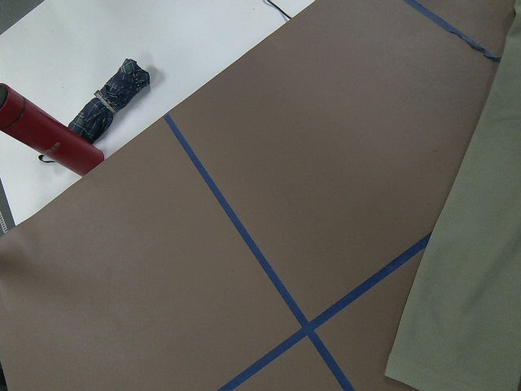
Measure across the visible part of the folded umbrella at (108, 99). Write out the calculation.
Physical span: about 6.0 cm
Opposite edges: (98, 90), (119, 110)
Span in the image = sqrt((119 - 98)^2 + (110 - 90)^2) = 29 px
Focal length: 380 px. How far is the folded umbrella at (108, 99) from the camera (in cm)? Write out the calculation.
Depth = focal length * physical span / span in the image = 380 * 6.0 / 29 = 78.6 cm
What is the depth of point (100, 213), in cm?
58.9
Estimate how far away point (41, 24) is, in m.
0.991
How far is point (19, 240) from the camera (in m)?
0.616
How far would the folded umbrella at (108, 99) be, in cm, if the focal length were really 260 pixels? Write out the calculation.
Depth = focal length * physical span / span in the image = 260 * 6.0 / 29 = 53.8 cm
